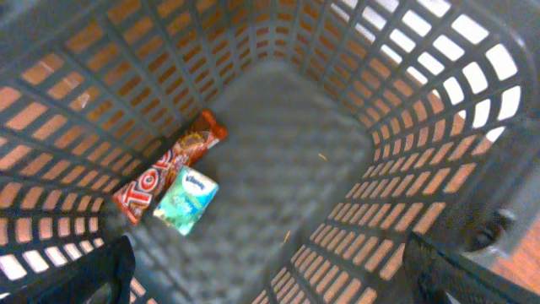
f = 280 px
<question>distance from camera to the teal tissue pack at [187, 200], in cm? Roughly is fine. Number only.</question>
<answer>35</answer>
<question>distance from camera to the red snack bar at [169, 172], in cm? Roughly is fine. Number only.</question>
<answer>37</answer>
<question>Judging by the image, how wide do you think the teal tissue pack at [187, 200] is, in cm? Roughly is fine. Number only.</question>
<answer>5</answer>
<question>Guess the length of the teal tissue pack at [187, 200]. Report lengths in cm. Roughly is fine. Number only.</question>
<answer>8</answer>
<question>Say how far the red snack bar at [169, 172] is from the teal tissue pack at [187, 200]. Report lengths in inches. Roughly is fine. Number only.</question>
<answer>2</answer>
